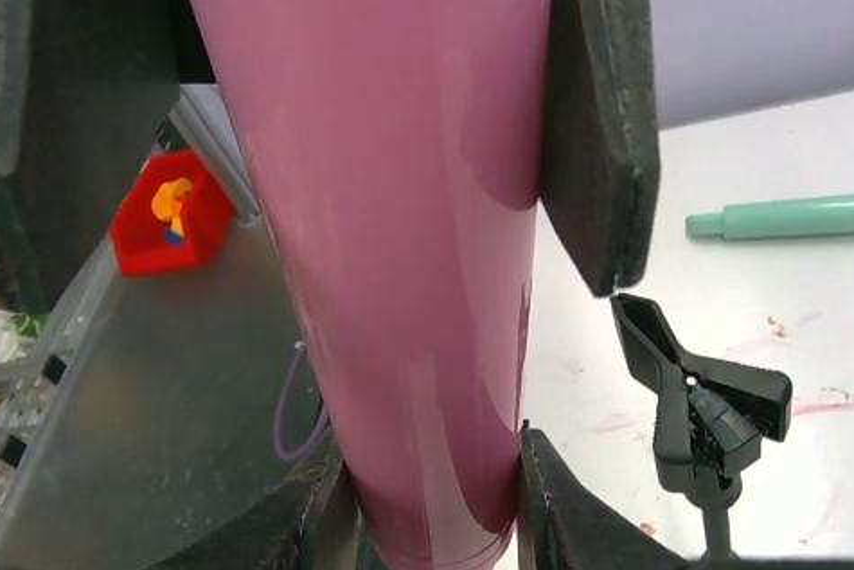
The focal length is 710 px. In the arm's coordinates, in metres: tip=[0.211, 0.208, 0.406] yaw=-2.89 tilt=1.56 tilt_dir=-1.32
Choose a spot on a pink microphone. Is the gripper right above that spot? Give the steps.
Pink microphone: at (378, 38)
Going straight down, the gripper lands at: (443, 440)
Offset right in the picture ~ 0.028 m (measured parallel to the ground, though from here the point appears left of the landing spot)
Offset up in the picture ~ -0.025 m (measured parallel to the ground, though from here the point appears above the landing spot)
Picture right, in the arm's axes = (cos(yaw), sin(yaw)) = (cos(-2.89), sin(-2.89)) = (-0.969, -0.249)
Picture up, in the arm's axes = (-sin(yaw), cos(yaw)) = (0.249, -0.969)
Move = offset right * picture right + offset up * picture up = 0.028 * (-0.969, -0.249) + (-0.025) * (0.249, -0.969) = (-0.033, 0.017) m
Target = tip + move = (0.211, 0.208) + (-0.033, 0.017) = (0.178, 0.225) m
Distance to move = sqrt((-0.033)**2 + 0.017**2) = 0.037 m
Lined up (within 0.02 m)? 0.037 >= 0.02, so no
